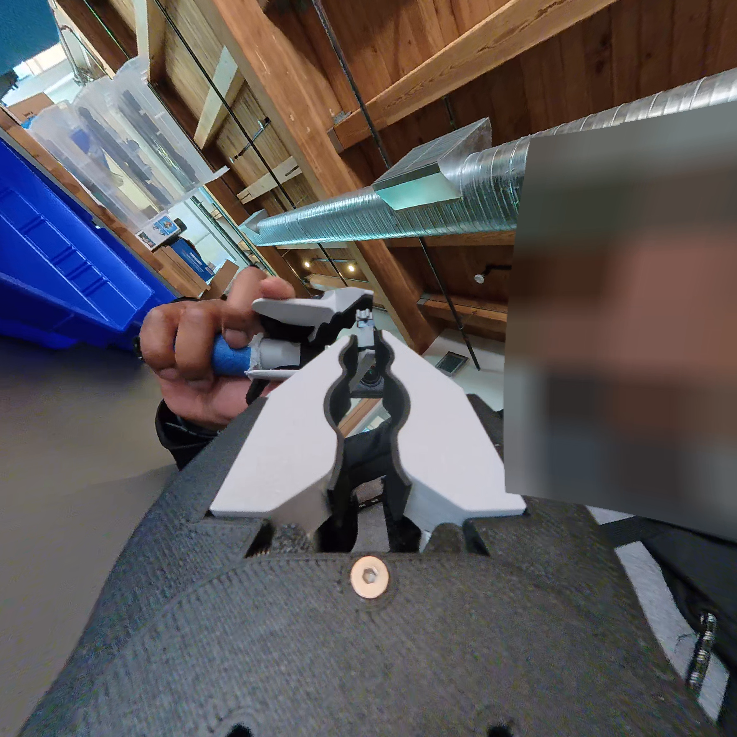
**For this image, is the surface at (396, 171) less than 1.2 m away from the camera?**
no

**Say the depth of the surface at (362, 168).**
3.73 m

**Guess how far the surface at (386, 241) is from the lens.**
4.11 m

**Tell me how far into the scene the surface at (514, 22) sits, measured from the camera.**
1.67 m

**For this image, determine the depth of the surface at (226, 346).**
0.21 m

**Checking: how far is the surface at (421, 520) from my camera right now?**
0.07 m

